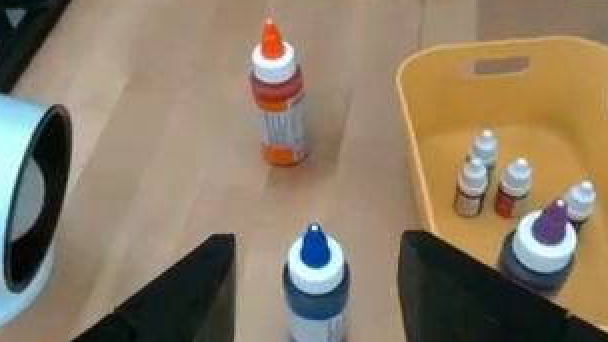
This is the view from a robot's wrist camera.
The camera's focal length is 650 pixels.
Someone meant to say 'the left one' of the orange-tipped bottle seen at (275, 67) and the small food coloring bottle seen at (515, 183), as the camera sees them, but said 'the right one' by mistake. Which did they intend, the orange-tipped bottle seen at (275, 67) or the small food coloring bottle seen at (515, 183)?
The orange-tipped bottle.
Reading the picture like a line of English text, which of the small food coloring bottle seen at (515, 183) or the blue-capped bottle seen at (315, 273) would you reach first?
The blue-capped bottle.
If the photo is cropped starting at the upper edge, would the orange-tipped bottle seen at (275, 67) be removed before the blue-capped bottle seen at (315, 273)?
Yes.
